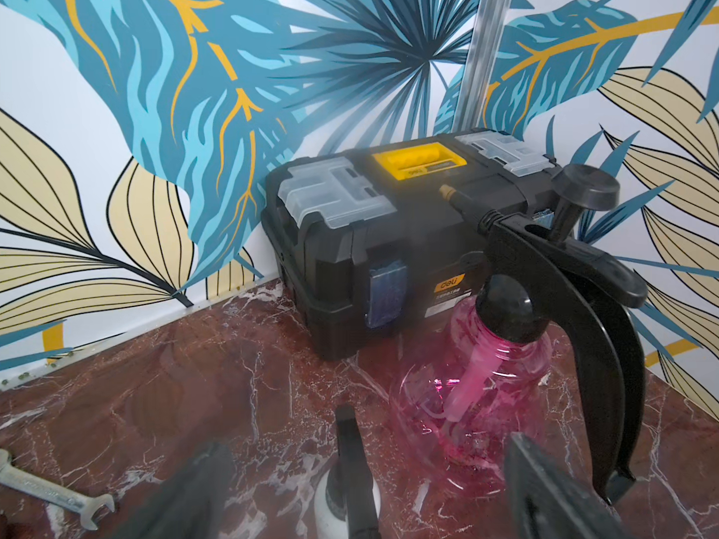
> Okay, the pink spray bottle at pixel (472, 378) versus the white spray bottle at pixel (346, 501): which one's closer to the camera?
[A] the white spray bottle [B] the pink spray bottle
[A]
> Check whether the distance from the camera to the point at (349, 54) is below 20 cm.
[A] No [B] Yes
[A]
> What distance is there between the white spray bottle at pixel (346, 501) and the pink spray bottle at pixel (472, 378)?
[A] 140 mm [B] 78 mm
[A]
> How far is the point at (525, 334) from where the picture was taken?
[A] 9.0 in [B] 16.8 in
[A]
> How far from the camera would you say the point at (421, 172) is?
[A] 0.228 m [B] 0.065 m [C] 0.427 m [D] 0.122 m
[C]
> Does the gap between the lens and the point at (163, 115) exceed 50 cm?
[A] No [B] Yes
[A]
